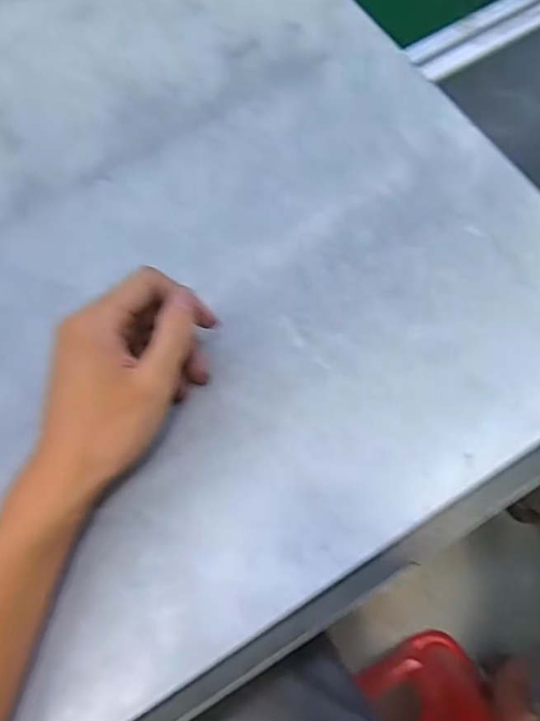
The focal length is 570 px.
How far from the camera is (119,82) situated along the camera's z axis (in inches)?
18.20

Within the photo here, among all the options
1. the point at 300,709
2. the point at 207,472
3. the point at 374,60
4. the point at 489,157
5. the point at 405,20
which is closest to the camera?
the point at 207,472

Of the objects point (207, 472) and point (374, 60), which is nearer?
point (207, 472)

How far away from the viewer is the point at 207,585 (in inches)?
12.90

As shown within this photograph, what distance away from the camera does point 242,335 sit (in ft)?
1.21

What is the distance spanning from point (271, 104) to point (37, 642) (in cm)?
38.3

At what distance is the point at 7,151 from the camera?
450mm

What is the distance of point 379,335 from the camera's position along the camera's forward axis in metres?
0.36

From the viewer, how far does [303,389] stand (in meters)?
0.35

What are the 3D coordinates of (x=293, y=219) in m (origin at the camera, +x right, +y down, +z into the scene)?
(0.018, -0.098, 0.394)

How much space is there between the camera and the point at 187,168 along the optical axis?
423 mm

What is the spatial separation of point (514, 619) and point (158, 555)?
894 millimetres

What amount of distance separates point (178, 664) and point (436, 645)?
2.521 ft

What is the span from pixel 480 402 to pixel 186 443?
0.18m

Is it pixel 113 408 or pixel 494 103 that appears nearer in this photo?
pixel 113 408

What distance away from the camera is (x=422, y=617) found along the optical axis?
3.250ft

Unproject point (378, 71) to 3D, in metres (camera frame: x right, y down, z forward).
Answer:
(0.084, -0.221, 0.429)

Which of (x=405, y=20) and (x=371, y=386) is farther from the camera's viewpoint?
(x=405, y=20)

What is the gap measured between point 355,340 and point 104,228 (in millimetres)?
195

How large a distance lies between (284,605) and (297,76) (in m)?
0.37

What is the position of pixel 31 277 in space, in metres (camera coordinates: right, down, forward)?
(-0.162, -0.058, 0.408)

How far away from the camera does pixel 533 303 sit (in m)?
0.35

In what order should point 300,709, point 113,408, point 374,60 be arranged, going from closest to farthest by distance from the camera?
point 113,408 < point 374,60 < point 300,709
